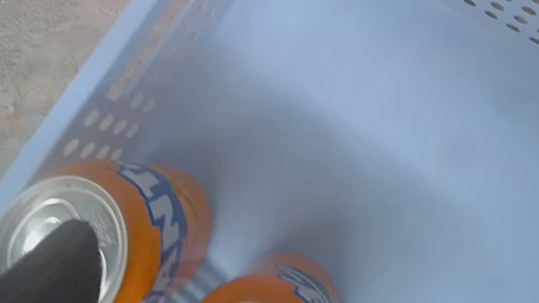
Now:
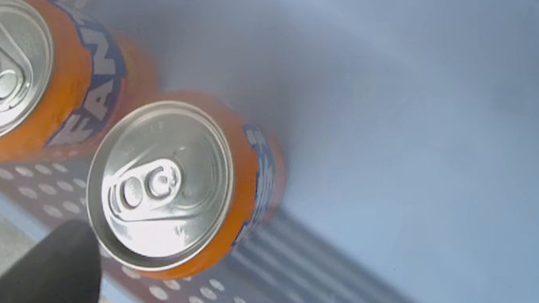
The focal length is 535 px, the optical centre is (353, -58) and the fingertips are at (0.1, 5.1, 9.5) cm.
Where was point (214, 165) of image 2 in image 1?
out of view
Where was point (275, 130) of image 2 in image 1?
[330, 270]
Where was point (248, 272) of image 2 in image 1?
out of view
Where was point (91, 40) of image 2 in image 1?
[159, 214]
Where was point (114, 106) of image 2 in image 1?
[176, 272]
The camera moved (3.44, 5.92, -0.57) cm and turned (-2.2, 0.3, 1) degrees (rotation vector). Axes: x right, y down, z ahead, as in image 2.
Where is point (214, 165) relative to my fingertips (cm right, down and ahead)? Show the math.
Match in image 1: out of view, so can't triangulate
Depth ≈ 20.1 cm
Right of the camera ≈ -5.2 cm
Down from the camera ≈ 7.8 cm
From the fingertips = (right, down, depth) - fingertips = (-5.2, 7.8, 20.1) - (0.1, 5.1, 9.5) = (-5.3, 2.7, 10.6) cm
Between the fingers? no
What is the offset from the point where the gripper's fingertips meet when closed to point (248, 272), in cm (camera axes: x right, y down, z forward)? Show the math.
Match in image 1: out of view, so can't triangulate
Depth ≈ 28.8 cm
Right of the camera ≈ -5.6 cm
Down from the camera ≈ 16.5 cm
From the fingertips = (right, down, depth) - fingertips = (-5.6, 16.5, 28.8) - (0.1, 5.1, 9.5) = (-5.7, 11.4, 19.3) cm
Between the fingers? no
